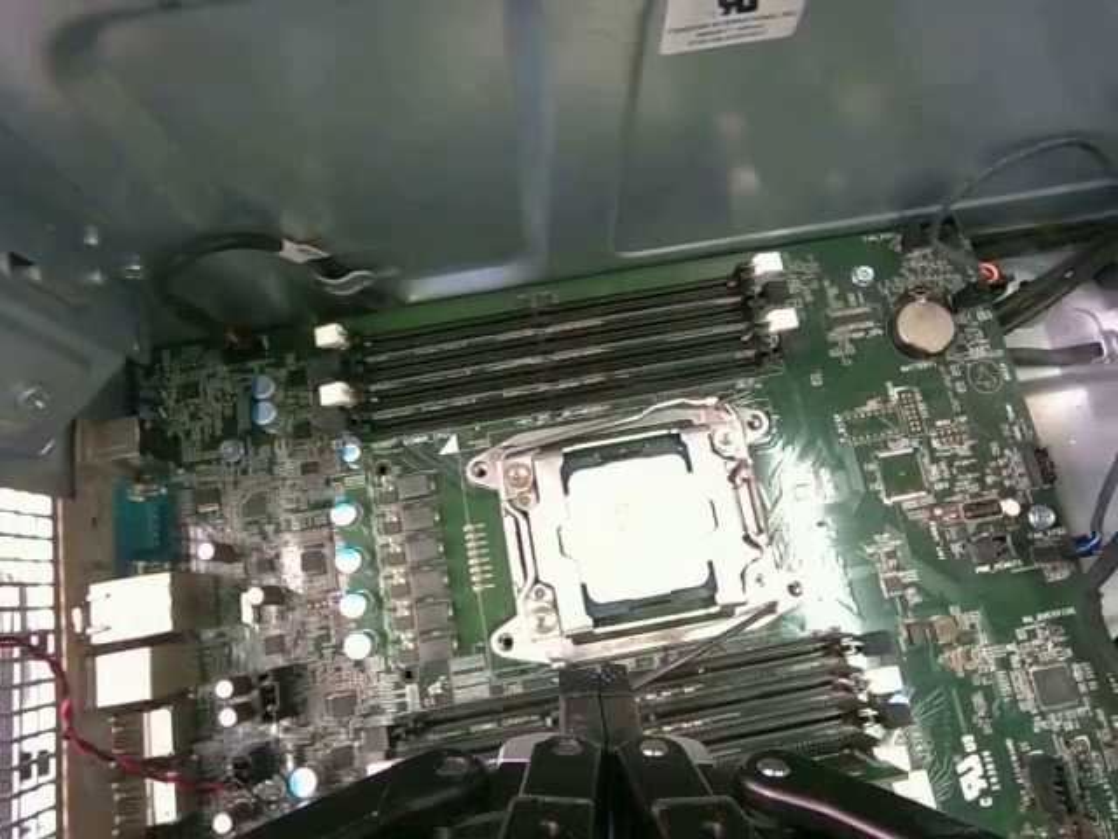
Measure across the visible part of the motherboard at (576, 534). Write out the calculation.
Actual size ≈ 30.9 cm
Opposite edges: (117, 534), (1075, 534)
Size in pixels = 1075 - 117 = 958 px
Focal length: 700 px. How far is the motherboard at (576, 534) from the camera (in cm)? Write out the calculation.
Depth = focal length * actual size / size in pixels = 700 * 30.9 / 958 = 22.6 cm
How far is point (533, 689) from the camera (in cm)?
21.5
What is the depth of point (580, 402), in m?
0.236
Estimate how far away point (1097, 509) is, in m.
0.202
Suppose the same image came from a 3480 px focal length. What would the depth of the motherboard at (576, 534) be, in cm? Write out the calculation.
Depth = focal length * actual size / size in pixels = 3480 * 30.9 / 958 = 112.2 cm
